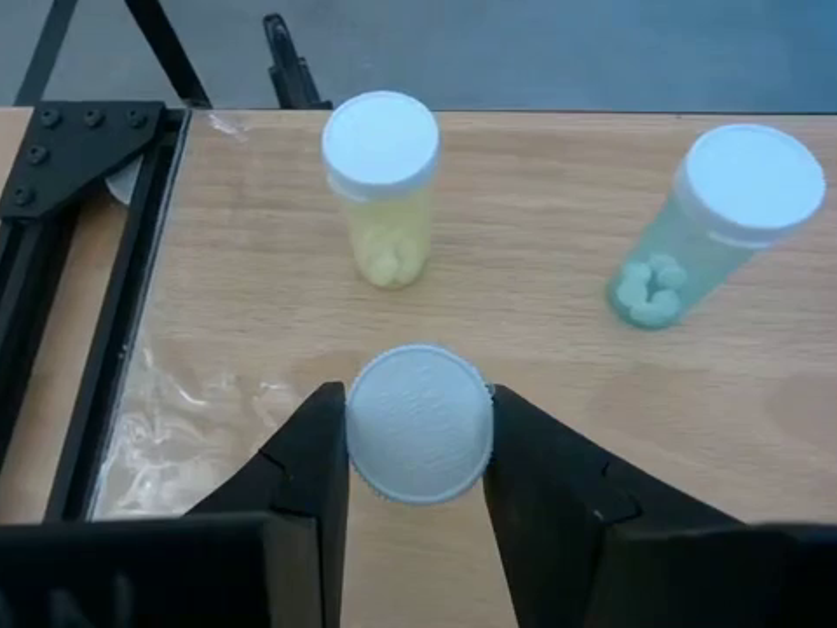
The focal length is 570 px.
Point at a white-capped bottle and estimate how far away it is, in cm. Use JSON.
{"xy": [417, 424], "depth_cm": 9.9}
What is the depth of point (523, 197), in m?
0.188
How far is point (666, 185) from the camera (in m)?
0.186
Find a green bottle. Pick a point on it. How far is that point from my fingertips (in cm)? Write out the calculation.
Where the fingertips would meet: at (417, 417), depth ≈ 11.0 cm
Green bottle: at (710, 222), depth ≈ 11.6 cm
Ahead = object depth - fingertip depth = 11.6 - 11.0 = 0.6 cm
Right of the fingertips ≈ 6.1 cm
Down from the fingertips ≈ -3.9 cm
Straight-line distance = √(ahead² + right² + down²) = √(0.6² + 6.1² + (-3.9)²) = 7.3 cm
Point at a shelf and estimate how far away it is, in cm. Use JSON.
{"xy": [536, 299], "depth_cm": 17.5}
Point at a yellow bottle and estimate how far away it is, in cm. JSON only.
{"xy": [382, 171], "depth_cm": 12.5}
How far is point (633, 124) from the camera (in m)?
0.196
